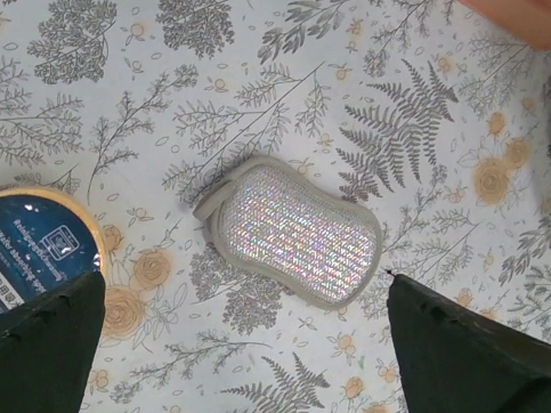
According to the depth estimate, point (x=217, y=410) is 39.4 centimetres from the camera.
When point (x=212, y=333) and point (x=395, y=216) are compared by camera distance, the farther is point (x=395, y=216).
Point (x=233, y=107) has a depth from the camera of 39.0 centimetres.
